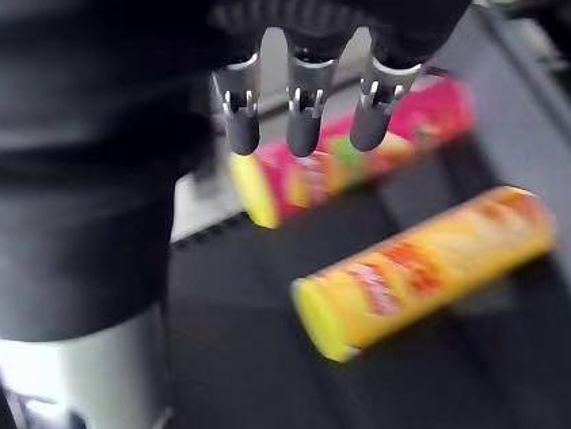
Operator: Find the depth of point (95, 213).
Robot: Close to 0.057 metres.
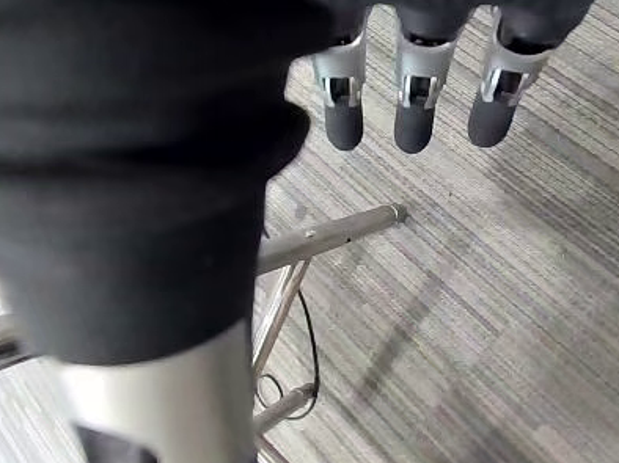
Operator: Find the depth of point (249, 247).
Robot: Close to 0.074 metres.
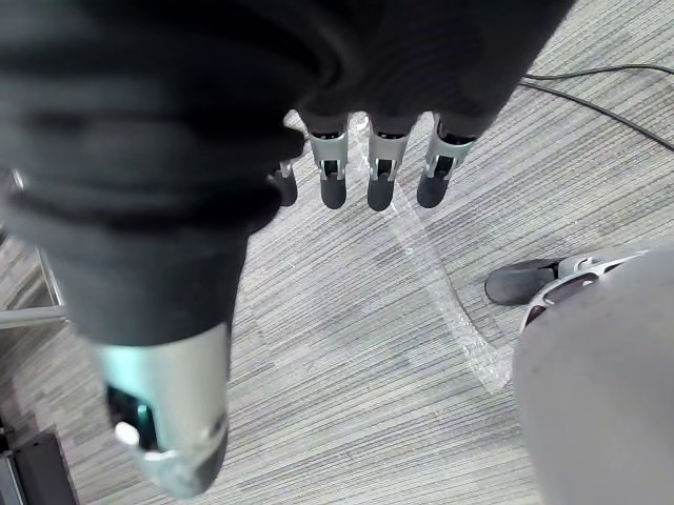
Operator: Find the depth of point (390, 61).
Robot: Close to 0.068 metres.
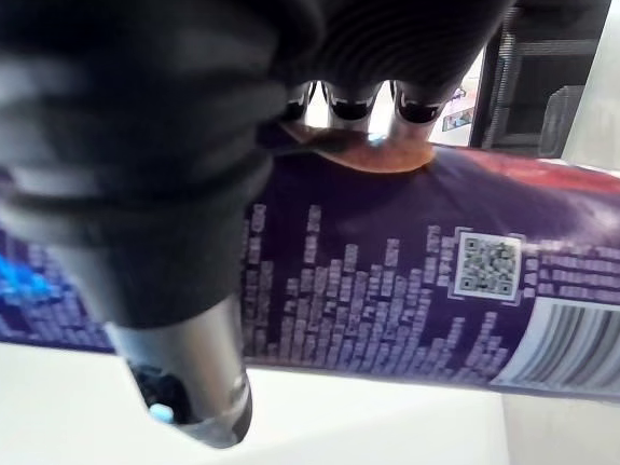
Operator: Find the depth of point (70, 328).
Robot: Close to 0.090 metres.
